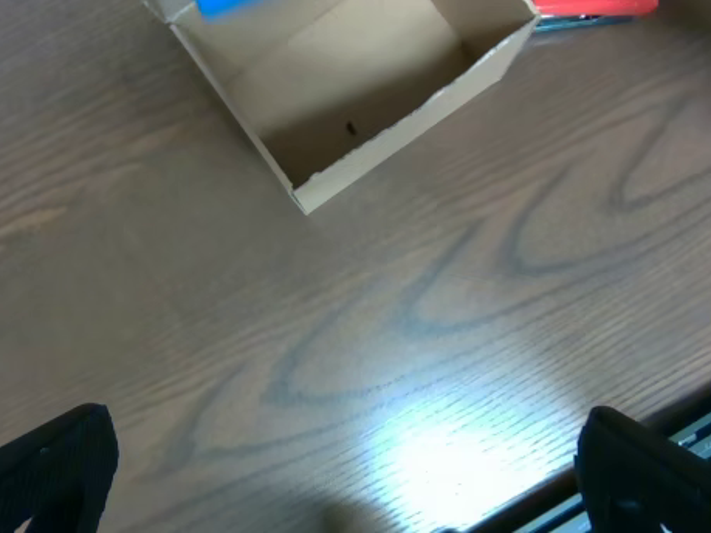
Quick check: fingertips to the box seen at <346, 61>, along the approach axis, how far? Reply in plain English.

The gripper's remaining advance to be level with the box seen at <346, 61> is 368 millimetres.

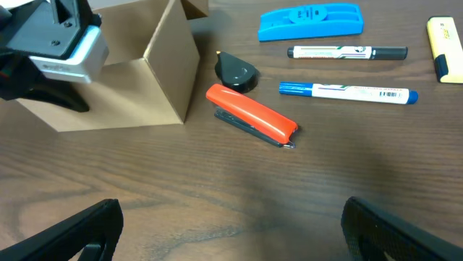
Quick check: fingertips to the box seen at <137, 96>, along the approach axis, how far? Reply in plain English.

The gripper's remaining advance to be level with the box seen at <137, 96> is 173 millimetres.

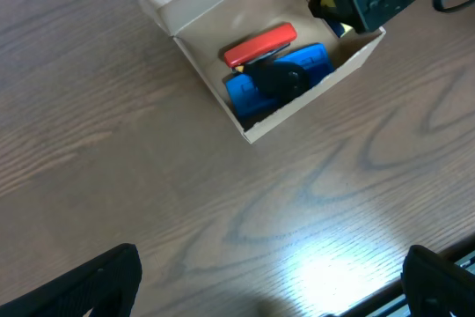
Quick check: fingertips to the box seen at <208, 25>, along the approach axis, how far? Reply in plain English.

The gripper's remaining advance to be level with the box seen at <208, 25> is 310 millimetres.

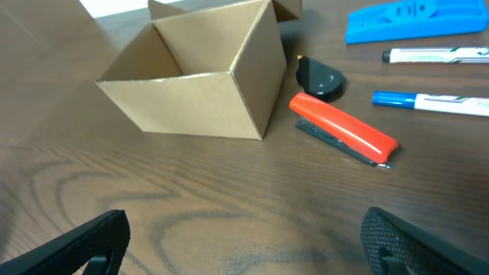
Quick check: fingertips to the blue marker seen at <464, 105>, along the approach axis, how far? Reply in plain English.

The gripper's remaining advance to be level with the blue marker seen at <464, 105> is 139 millimetres.

